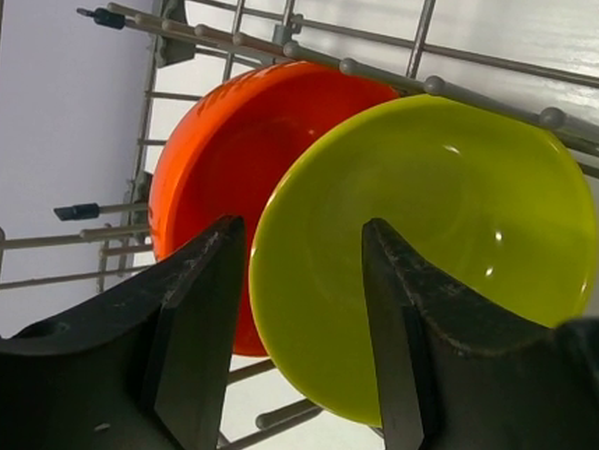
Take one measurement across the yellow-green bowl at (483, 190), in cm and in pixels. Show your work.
Actual size ~ 11.1 cm
Edge pixels: (258, 330), (571, 157)
Apparent size = sqrt((571 - 258)**2 + (330 - 157)**2) = 358 px
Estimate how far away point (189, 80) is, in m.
0.434
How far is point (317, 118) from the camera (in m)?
0.204
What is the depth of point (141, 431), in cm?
6.9
